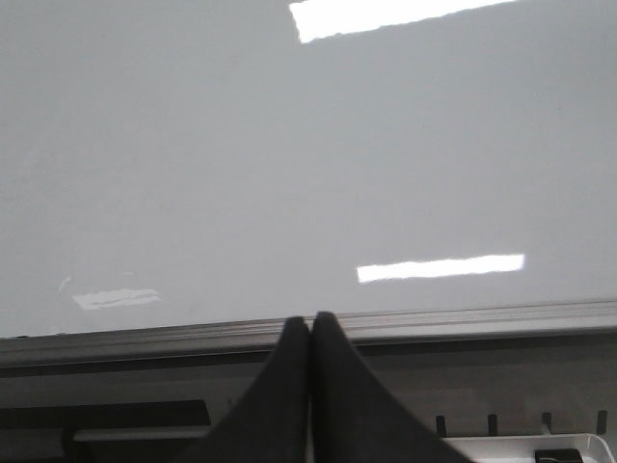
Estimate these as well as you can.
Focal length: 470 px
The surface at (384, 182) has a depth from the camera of 32.8 centimetres.
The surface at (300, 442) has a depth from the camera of 6.6 centimetres.
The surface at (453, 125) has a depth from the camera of 32.4 centimetres.
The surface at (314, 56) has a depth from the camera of 34.8 centimetres.
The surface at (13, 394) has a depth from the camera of 40.1 centimetres.
